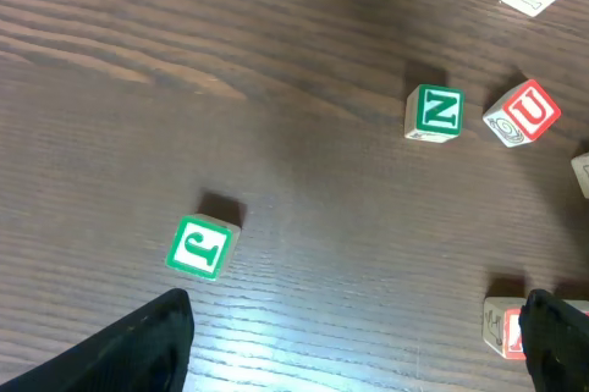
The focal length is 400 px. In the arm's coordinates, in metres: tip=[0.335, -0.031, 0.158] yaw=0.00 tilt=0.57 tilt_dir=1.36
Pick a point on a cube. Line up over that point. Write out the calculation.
Cube: at (205, 238)
Where the gripper would land: (318, 248)
Offset right in the image: about -0.065 m
Offset up in the image: about 0.008 m
Image right, in the arm's axes = (cos(yaw), sin(yaw)) = (cos(0.00), sin(0.00)) = (1.000, 0.000)
Image up, in the arm's axes = (-sin(yaw), cos(yaw)) = (0.000, 1.000)
Move = offset right * image right + offset up * image up = -0.065 * (1.000, 0.000) + 0.008 * (0.000, 1.000) = (-0.065, 0.008) m
Target = tip + move = (0.335, -0.031) + (-0.065, 0.008) = (0.270, -0.023) m
Distance to move = sqrt((-0.065)^2 + 0.008^2) = 0.065 m
Lined up before the move (within 0.02 m)? 0.065 >= 0.02, so no
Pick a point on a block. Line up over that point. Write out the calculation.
Block: at (523, 115)
Where the gripper would land: (318, 248)
Offset right in the image: about 0.126 m
Offset up in the image: about 0.085 m
Image right, in the arm's axes = (cos(yaw), sin(yaw)) = (cos(0.00), sin(0.00)) = (1.000, 0.000)
Image up, in the arm's axes = (-sin(yaw), cos(yaw)) = (0.000, 1.000)
Move = offset right * image right + offset up * image up = 0.126 * (1.000, 0.000) + 0.085 * (0.000, 1.000) = (0.126, 0.085) m
Target = tip + move = (0.335, -0.031) + (0.126, 0.085) = (0.461, 0.054) m
Distance to move = sqrt(0.126^2 + 0.085^2) = 0.152 m
Lined up before the move (within 0.02 m)? 0.152 >= 0.02, so no
